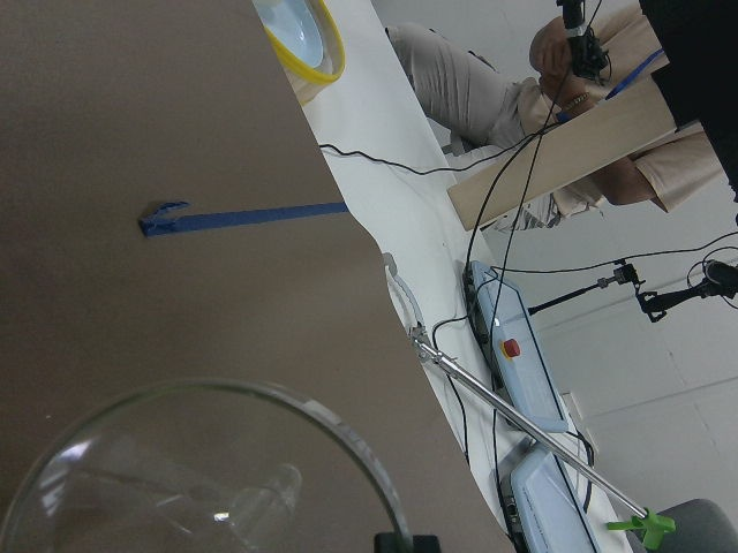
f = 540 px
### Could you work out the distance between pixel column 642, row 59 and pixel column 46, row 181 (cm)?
137.3

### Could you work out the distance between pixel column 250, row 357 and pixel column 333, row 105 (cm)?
57.3

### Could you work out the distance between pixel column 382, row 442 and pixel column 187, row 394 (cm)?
18.6

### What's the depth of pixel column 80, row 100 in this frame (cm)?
28.7

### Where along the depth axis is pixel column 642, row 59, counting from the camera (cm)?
126.3

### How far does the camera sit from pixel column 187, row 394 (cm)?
23.3

